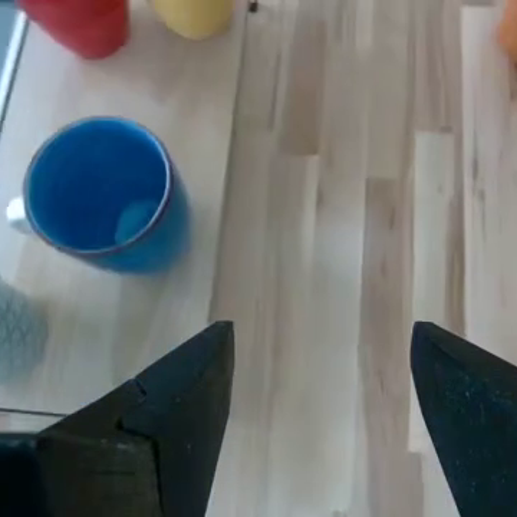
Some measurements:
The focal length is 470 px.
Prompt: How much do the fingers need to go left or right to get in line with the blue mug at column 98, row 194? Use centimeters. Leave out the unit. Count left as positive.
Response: 14.5

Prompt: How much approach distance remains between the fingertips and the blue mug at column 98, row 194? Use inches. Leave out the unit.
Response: 9.0

